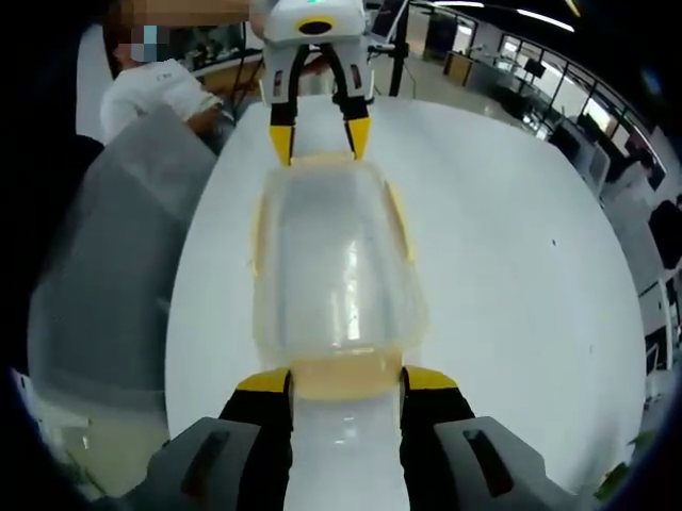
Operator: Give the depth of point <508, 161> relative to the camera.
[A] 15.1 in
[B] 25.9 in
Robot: A
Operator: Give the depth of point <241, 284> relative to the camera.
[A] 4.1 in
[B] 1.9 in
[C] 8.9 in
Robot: C
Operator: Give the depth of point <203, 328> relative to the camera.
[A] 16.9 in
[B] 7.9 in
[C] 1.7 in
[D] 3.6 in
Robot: B
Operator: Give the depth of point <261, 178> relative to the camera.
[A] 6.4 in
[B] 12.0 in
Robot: B
